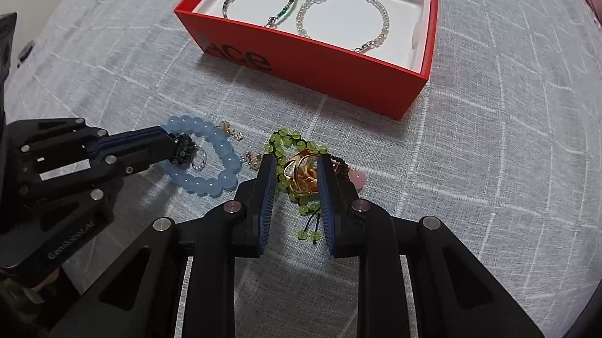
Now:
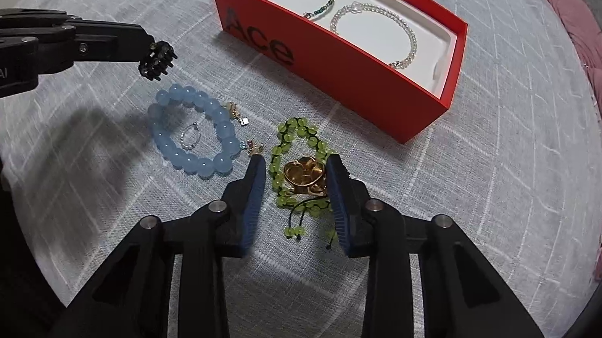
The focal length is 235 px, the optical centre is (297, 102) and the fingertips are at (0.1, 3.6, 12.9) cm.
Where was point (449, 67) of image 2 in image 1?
[426, 32]
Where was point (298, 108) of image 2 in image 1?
[286, 111]
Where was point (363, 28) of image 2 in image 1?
[331, 16]
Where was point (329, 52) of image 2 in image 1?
[300, 53]
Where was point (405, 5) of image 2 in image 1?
out of view
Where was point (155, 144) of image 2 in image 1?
[168, 175]
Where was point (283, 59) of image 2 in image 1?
[262, 67]
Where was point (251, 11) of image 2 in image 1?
[220, 32]
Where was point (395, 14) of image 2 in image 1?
out of view
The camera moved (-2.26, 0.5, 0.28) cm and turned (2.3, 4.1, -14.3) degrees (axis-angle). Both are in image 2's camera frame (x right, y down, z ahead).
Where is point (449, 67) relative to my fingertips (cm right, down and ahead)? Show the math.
In image 1: (426, 32)
Lens distortion: too large to triangulate
Estimated depth ≈ 14.2 cm
Right of the camera ≈ 10.9 cm
Down from the camera ≈ -2.5 cm
Offset = (right, down, depth) − fingertips = (10.9, -2.5, 14.2) − (0.1, 3.6, 12.9) = (10.8, -6.1, 1.3) cm
Would the fingertips close on that exact spot? no
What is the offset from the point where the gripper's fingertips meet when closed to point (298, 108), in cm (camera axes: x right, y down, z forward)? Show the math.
In image 1: (286, 111)
Lens distortion: small
With the camera's turn undone = (286, 111) rotated by (-2.3, -4.1, 14.3) degrees = (266, 115)
Disparity in x = 266 − 298 = -32 px
Pixels from centre = 266 − 297 = -31 px
Depth = (focal length × move right − pixels from centre × move ahead) / disparity = (235 × (-2.26) − (-31) × 0.28) / (-32) = (-531.1 − (-8.68)) / (-32) = -522.42 / (-32) = 16.3 cm
Right of the camera = (x − centre x) × depth / focal length = (298 − 297) × 16.3 / 235 = 0.1 cm
Down from the camera = (y − centre y) × depth / focal length = (108 − 102) × 16.3 / 235 = 0.4 cm
Offset = (right, down, depth) − fingertips = (0.1, 0.4, 16.3) − (0.1, 3.6, 12.9) = (0.0, -3.2, 3.4) cm
Would the fingertips close on that exact spot? no
